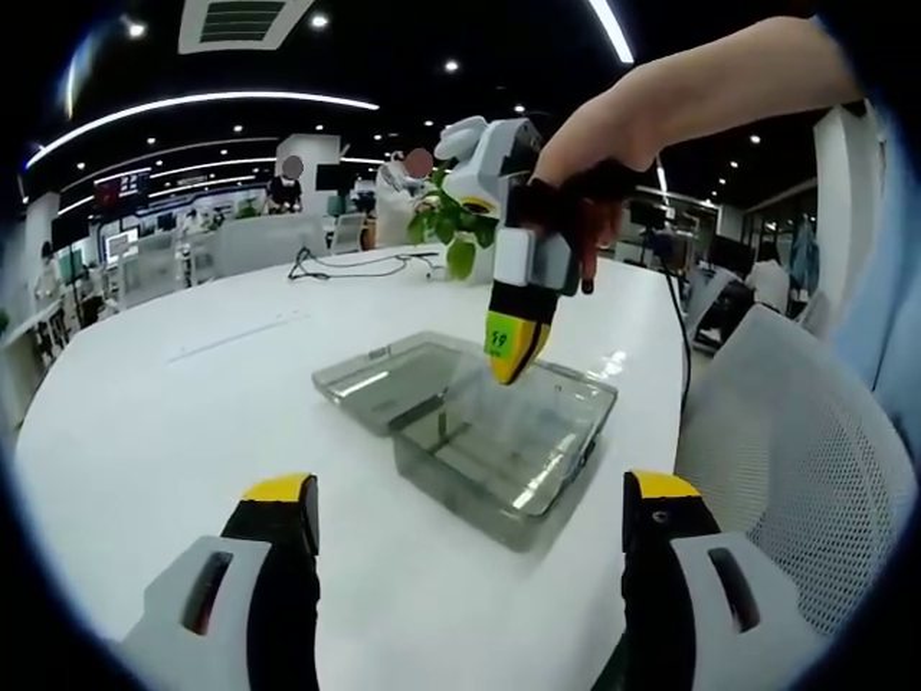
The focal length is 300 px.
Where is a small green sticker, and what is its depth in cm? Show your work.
Position in the image: (500, 327)
Endpoints: (495, 357), (503, 315)
Size in the image = sqrt((503 - 495)**2 + (357 - 315)**2) = 43 px
Real size ~ 2.7 cm
Distance = focal length * real size / size in the image = 300 * 2.7 / 43 = 18.8 cm
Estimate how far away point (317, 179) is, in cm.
305.5
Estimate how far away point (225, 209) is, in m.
3.518
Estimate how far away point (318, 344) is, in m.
0.382
